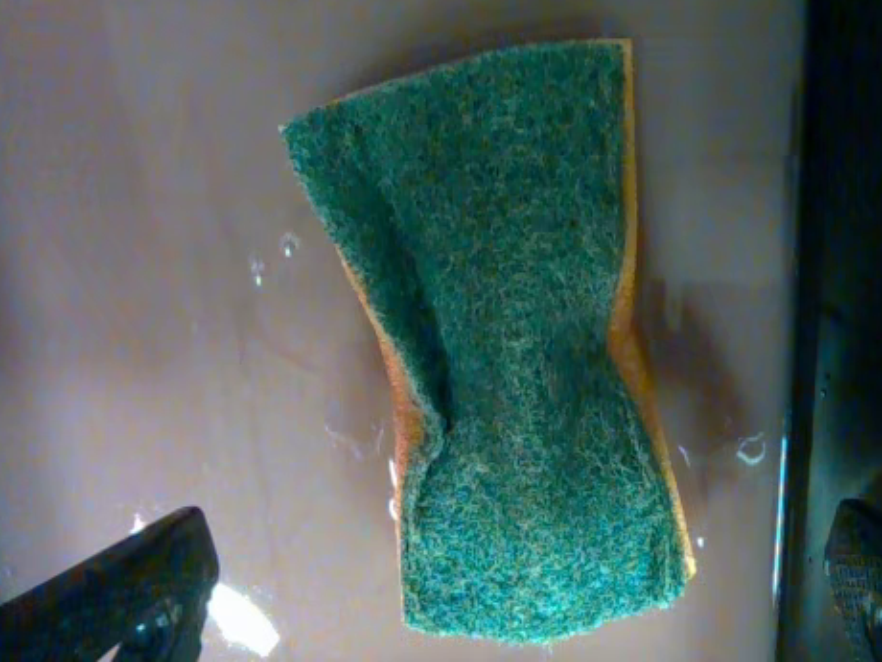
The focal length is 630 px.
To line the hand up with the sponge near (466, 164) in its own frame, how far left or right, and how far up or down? left 0.8 cm / up 5.2 cm
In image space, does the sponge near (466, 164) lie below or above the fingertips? above
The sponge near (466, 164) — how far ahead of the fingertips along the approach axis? 2.4 cm
